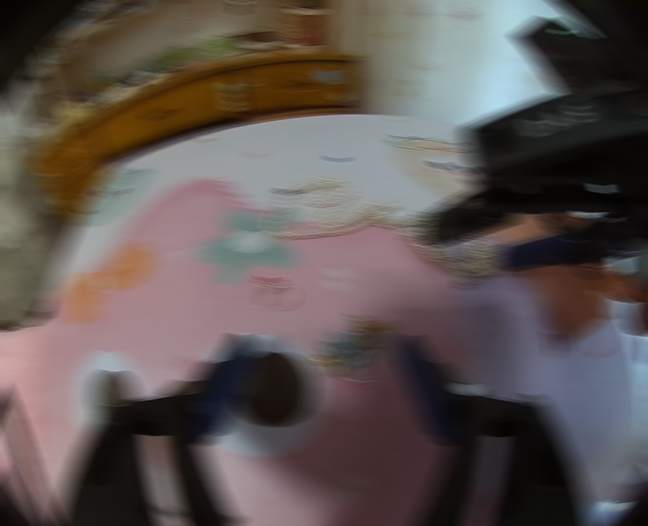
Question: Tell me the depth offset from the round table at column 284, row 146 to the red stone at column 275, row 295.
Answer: -10.8 centimeters

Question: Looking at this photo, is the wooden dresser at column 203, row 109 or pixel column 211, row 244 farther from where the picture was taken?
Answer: the wooden dresser at column 203, row 109

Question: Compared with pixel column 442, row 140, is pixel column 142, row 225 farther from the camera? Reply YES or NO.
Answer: NO

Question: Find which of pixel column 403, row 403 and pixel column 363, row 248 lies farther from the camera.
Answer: pixel column 363, row 248

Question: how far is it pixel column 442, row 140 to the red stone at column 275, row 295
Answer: 33.3 centimeters

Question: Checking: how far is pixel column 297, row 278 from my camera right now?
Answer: 15.9 centimeters

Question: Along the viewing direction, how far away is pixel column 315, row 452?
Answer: 10.1 centimeters

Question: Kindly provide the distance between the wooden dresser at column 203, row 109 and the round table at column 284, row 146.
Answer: 52.1 centimeters

